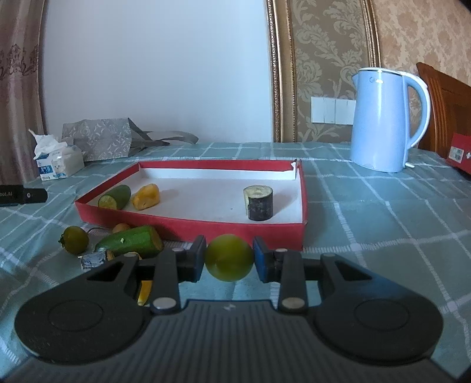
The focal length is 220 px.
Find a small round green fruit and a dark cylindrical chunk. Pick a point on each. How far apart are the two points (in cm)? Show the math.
Small round green fruit: pixel (75, 239), depth ≈ 21.2 cm
Dark cylindrical chunk: pixel (260, 206), depth ≈ 25.8 cm
Difference in the image plane ≈ 22.5 cm
Depth difference = 25.8 − 21.2 = 4.6 cm
Distance = √(difference in the image plane² + depth difference²) = √(22.5² + 4.6²) = 23.0 cm
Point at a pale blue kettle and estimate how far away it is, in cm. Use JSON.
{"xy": [383, 118], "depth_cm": 37.9}
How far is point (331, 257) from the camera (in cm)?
8.3
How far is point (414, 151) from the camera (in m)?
0.536
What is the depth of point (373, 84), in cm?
37.1
